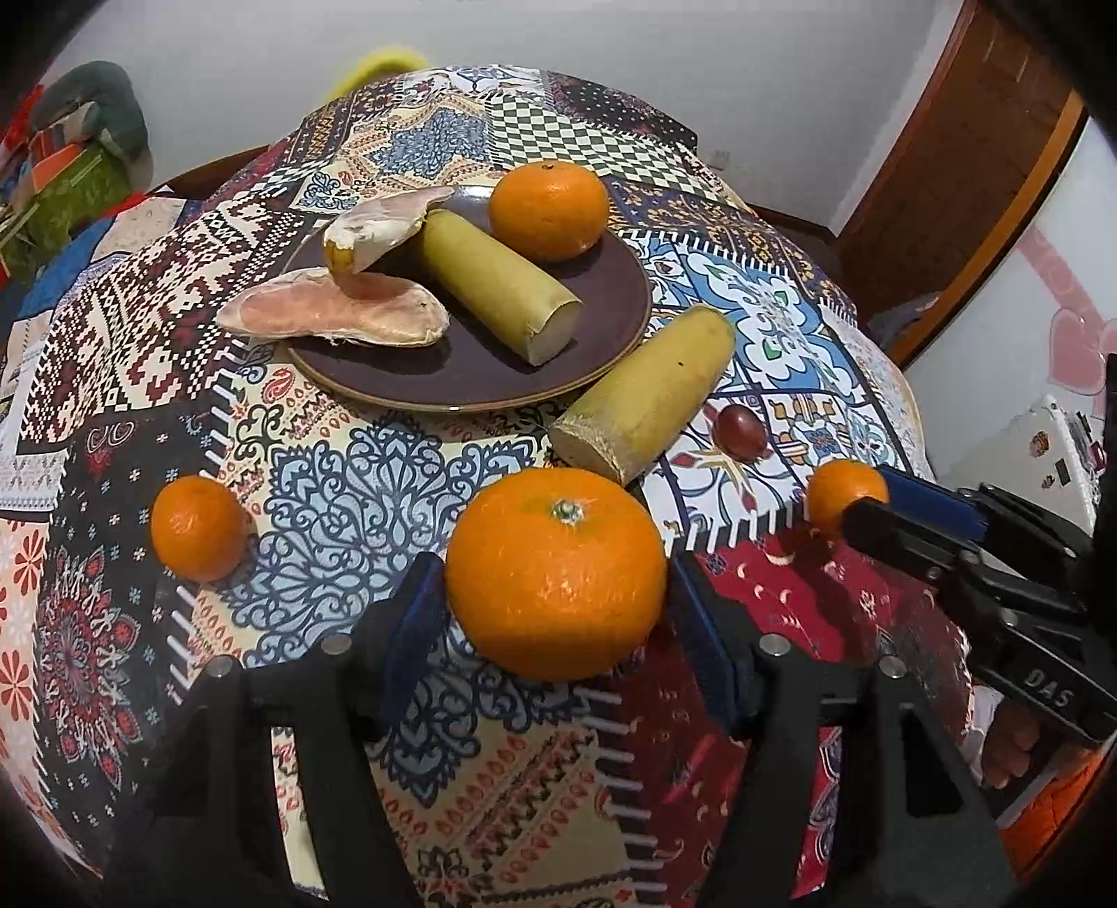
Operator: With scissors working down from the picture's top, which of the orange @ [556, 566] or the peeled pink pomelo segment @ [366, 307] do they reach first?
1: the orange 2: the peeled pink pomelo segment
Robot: 2
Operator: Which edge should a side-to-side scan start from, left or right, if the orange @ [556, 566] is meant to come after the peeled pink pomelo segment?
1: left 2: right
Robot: 1
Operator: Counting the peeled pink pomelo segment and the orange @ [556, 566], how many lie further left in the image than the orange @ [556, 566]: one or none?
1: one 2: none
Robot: 1
